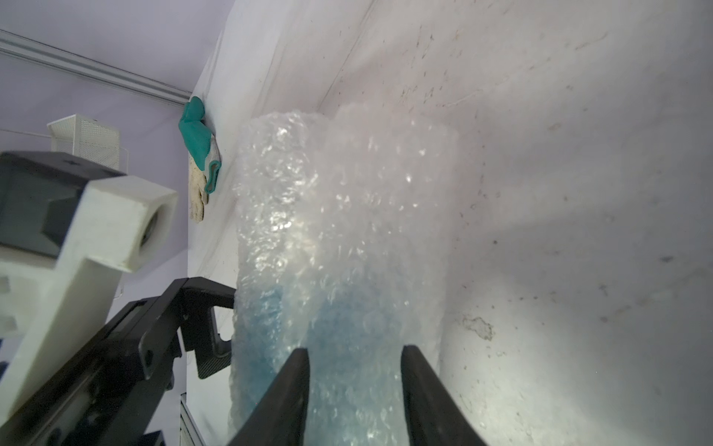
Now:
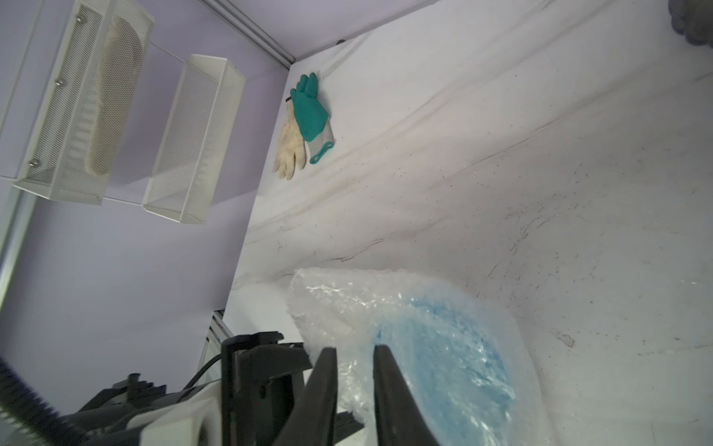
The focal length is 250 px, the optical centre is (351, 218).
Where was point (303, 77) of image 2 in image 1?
[187, 105]
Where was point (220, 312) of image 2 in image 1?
[184, 396]
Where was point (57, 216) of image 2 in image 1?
out of view
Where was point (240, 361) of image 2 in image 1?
moved
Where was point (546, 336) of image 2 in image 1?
[456, 331]
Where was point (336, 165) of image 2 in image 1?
[226, 183]
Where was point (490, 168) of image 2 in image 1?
[335, 99]
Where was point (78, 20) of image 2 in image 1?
out of view
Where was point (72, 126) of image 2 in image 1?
out of view
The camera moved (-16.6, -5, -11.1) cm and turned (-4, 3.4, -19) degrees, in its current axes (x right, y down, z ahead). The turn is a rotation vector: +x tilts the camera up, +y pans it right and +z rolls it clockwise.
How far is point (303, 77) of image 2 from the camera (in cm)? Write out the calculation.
In image 1: (187, 105)
Lens distortion: small, but non-square pixels can throw off triangulation
Estimated depth ≈ 59.8 cm
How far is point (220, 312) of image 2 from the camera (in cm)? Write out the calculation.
In image 1: (184, 396)
Lens distortion: small, but non-square pixels can throw off triangulation
Estimated depth ≈ 72.9 cm
